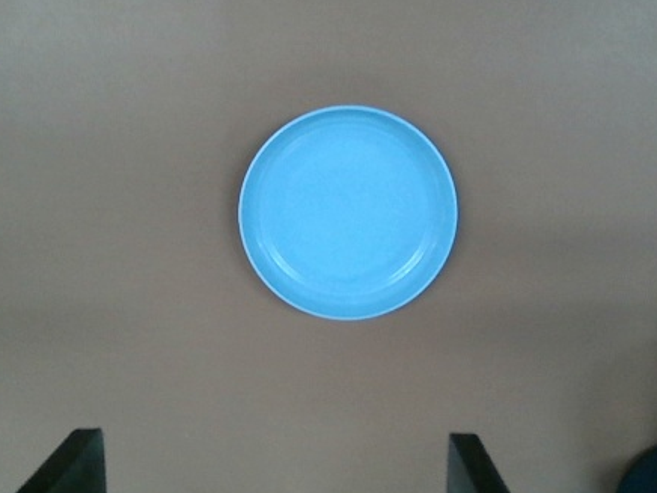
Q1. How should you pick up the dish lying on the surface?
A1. I should grip it by its rim and keep it level as I lift.

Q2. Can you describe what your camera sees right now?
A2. I see a round blue plate on a plain greyish-brown surface, with two dark gripper fingers at the bottom edge and part of a dark, rounded object in the bottom right corner.

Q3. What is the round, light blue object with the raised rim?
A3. A plate

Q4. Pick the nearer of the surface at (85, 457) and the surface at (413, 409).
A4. the surface at (85, 457)

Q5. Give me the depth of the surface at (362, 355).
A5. 58.7 cm

